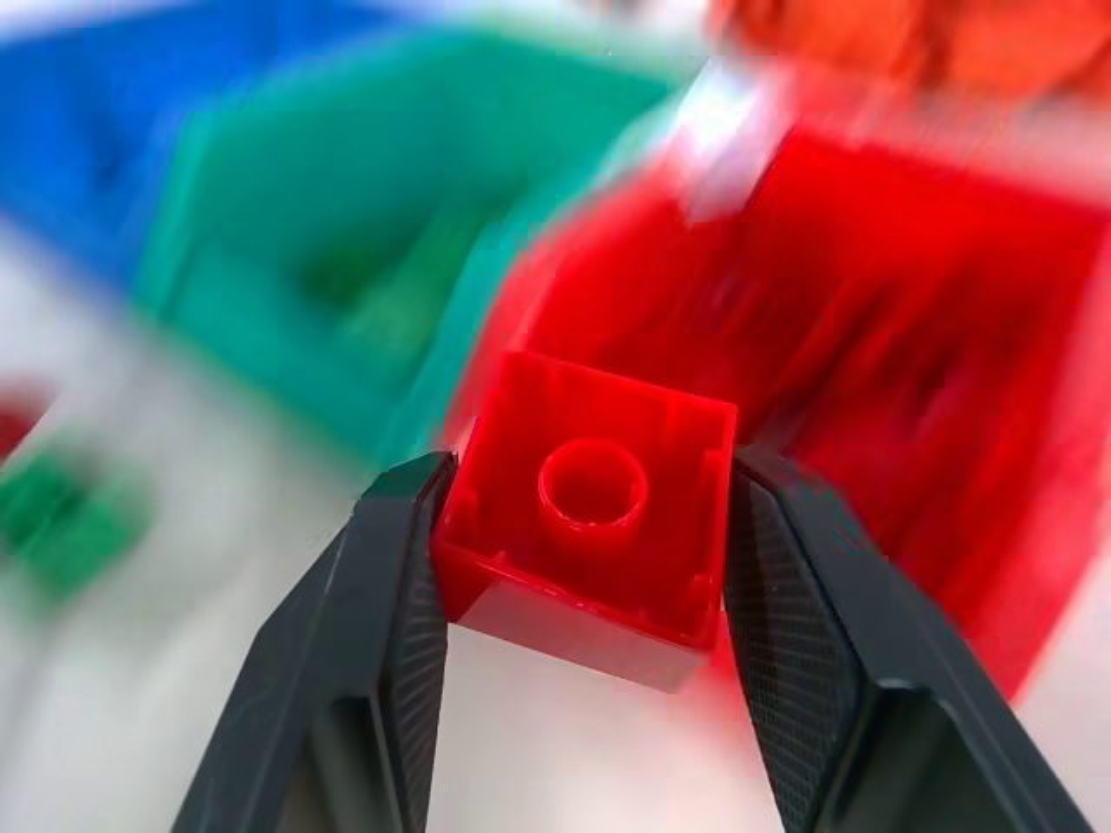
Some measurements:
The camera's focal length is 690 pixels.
How broad is the red block at pixel (580, 533)?
A) 15.3 cm
B) 3.2 cm
C) 7.0 cm
D) 1.5 cm
B)
What's the distance to the red block at pixel (580, 533) from the camera position?
A) 7.9 cm
B) 16.4 cm
C) 34.0 cm
A)
